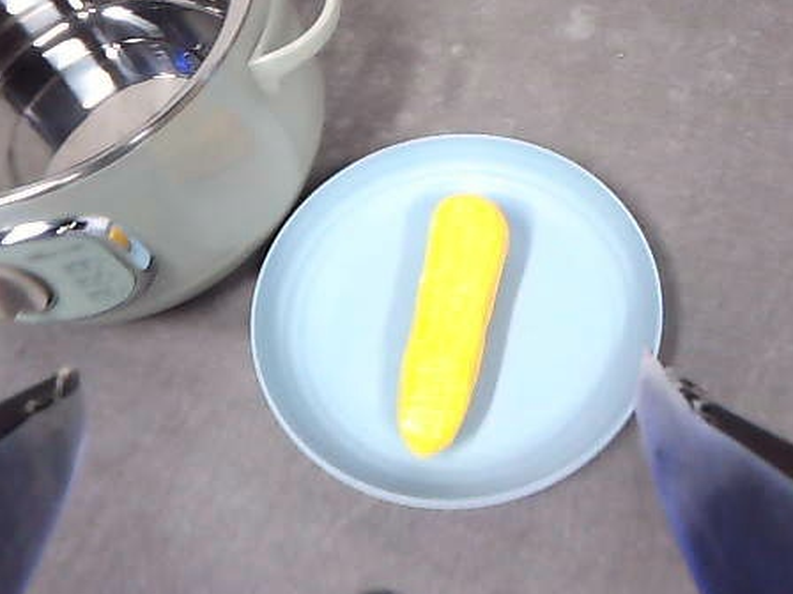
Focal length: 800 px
Report fingertip-to-yellow corn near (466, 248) range. Give it in centimeters. Format: JSON

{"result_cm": 25.4}

How much do the fingers need to go left or right to get in line with the light-blue plate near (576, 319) in centimeters? Format: JSON Count right as positive.

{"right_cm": 10.3}

The light-blue plate: how far in front of the fingers, along the direction the hand points in centimeters? Format: JSON

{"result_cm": 23.5}

